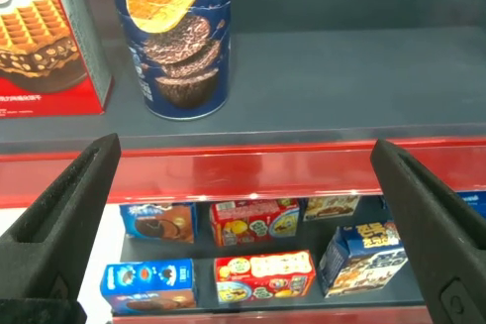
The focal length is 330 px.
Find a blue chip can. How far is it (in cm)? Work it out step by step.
Position in the image: (175, 49)
Opposite edges: (131, 52), (229, 52)
Size in the image = 229 − 131 = 98 px
Actual size ≈ 6.3 cm
Depth = focal length × actual size ÷ size in the image = 330 × 6.3 ÷ 98 = 21.2 cm
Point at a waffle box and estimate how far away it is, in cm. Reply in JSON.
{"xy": [17, 49], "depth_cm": 19.8}
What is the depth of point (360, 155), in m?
0.220
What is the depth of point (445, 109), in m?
0.244
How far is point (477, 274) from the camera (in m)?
0.073
